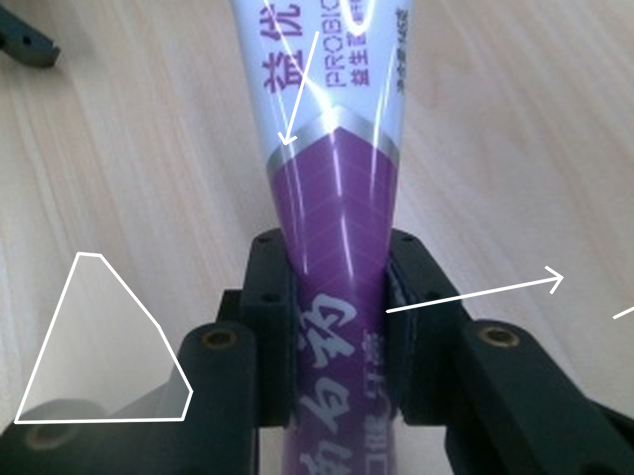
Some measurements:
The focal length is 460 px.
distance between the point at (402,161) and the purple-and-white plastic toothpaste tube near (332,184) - 4.3 inches
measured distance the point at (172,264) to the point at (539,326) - 5.3 inches
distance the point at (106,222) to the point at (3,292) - 1.8 inches
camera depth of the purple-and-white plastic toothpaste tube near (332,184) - 3.1 inches
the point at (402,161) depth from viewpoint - 7.2 inches
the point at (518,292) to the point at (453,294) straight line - 3.9 inches
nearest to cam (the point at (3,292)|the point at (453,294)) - The point at (453,294)
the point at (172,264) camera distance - 6.8 inches
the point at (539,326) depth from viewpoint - 6.3 inches
